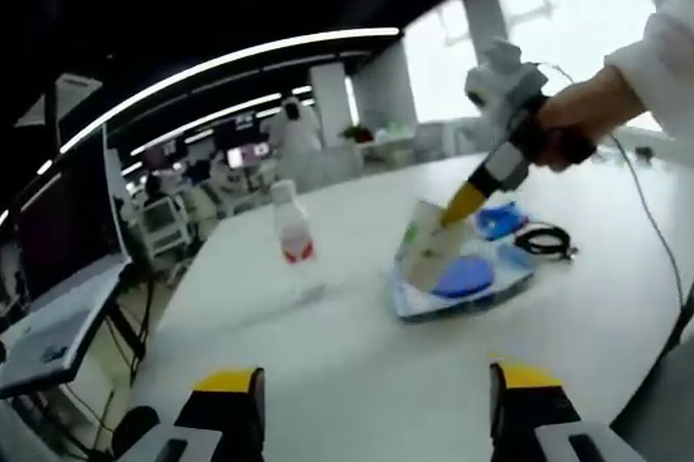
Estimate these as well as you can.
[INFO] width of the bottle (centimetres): 4
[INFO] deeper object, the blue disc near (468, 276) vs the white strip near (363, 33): white strip
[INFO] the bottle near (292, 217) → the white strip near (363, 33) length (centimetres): 450
